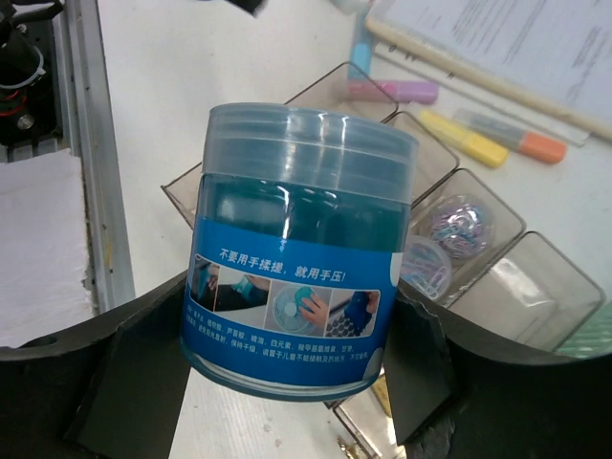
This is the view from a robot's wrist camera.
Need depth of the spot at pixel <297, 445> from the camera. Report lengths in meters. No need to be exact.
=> ~0.33 meters
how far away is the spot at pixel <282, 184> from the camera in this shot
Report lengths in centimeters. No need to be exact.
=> ~9 centimeters
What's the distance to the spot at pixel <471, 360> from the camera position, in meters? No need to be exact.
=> ~0.06 meters
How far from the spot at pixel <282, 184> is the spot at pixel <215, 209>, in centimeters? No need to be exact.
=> ~2 centimeters
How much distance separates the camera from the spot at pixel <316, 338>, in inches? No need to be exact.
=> ~4 inches
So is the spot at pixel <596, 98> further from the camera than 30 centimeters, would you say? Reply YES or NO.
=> YES
